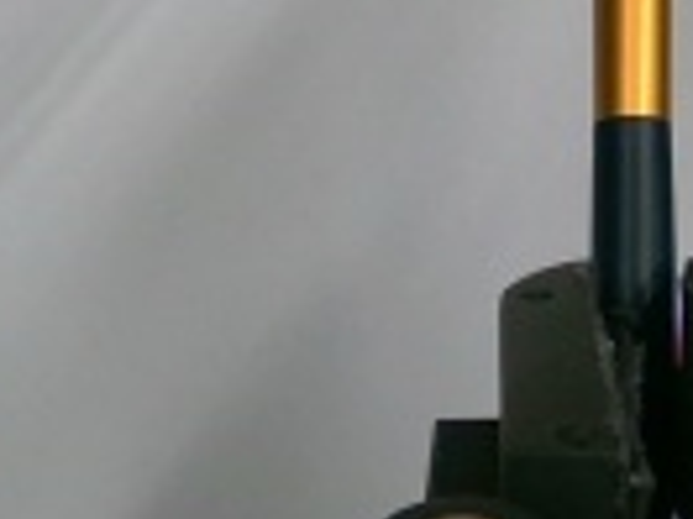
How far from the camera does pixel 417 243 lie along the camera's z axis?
0.19 metres

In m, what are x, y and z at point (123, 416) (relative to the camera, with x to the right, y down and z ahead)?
(-0.034, 0.025, 0.189)

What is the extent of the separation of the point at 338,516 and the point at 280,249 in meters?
0.04

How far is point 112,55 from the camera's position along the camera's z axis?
8.20 inches

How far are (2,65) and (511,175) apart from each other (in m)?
0.09

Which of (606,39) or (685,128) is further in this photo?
(685,128)

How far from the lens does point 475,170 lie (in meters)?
0.20

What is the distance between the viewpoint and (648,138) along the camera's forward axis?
8.8 cm

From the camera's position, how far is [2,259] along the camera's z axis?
19.8 cm

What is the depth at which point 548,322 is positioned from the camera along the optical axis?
3.47 inches

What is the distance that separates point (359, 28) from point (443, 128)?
24 millimetres

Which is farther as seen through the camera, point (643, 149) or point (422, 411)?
point (422, 411)

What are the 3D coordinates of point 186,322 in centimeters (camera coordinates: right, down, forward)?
(-2.5, 1.0, 19.2)

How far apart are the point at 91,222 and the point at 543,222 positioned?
7.5cm

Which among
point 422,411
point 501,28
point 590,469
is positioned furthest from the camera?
point 501,28

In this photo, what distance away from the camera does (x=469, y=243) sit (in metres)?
0.19

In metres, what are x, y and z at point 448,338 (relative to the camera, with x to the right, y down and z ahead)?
(0.017, 0.013, 0.188)

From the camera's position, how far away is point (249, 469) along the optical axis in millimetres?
184

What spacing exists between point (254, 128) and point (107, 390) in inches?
1.98

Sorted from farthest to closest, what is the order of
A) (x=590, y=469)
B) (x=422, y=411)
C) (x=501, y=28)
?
(x=501, y=28) > (x=422, y=411) > (x=590, y=469)

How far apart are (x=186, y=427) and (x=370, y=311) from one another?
0.113 ft

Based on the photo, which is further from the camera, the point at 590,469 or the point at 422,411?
the point at 422,411

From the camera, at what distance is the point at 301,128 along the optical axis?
0.20 metres
